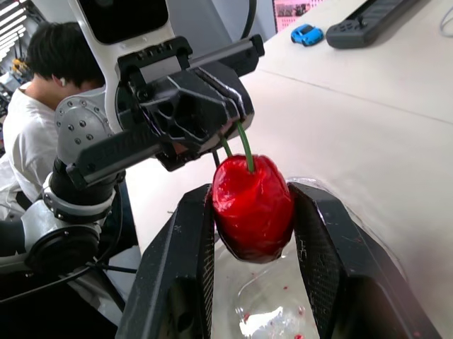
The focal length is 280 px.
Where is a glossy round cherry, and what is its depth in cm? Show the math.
Position in the image: (251, 212)
Opposite edges: (227, 157), (277, 258)
Size in pixels = √((277 − 227)² + (258 − 157)²) = 113 px
Real size ≈ 3.4 cm
Distance from the camera = focal length × real size ÷ size in pixels = 280 × 3.4 ÷ 113 = 8.4 cm
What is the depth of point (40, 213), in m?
0.26
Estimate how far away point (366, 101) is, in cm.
38.6
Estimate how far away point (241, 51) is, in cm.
12.8
